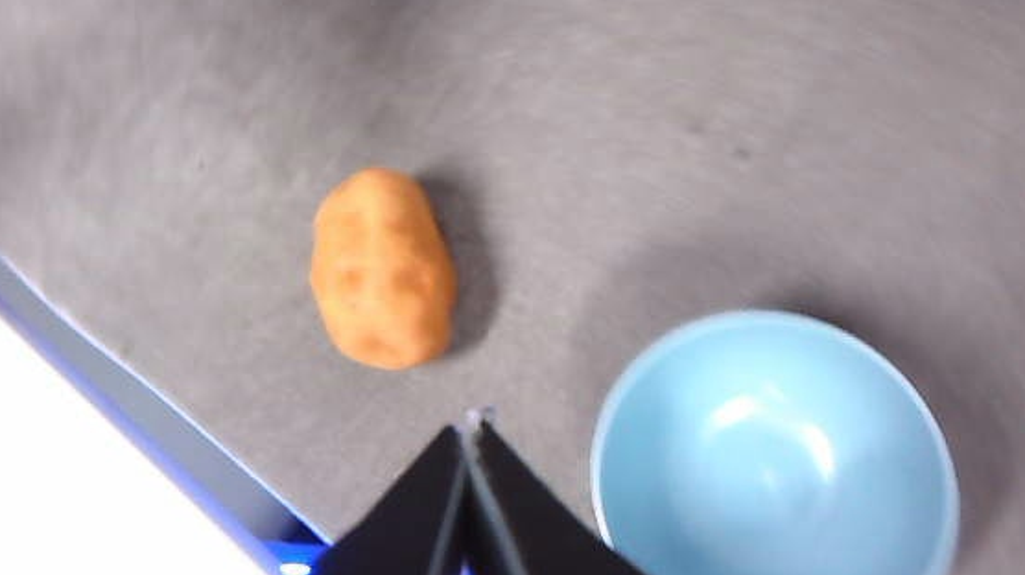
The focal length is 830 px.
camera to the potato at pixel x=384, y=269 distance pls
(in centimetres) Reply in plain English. The estimated depth of the potato at pixel x=384, y=269 from the camera is 36.1 centimetres.
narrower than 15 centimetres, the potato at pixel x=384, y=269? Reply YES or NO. YES
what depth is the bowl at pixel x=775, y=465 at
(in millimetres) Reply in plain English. Along the camera's viewing axis, the bowl at pixel x=775, y=465 is 345 millimetres out.
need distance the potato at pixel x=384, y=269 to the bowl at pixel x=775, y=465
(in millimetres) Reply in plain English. distance from the potato at pixel x=384, y=269 to the bowl at pixel x=775, y=465 is roughly 183 millimetres
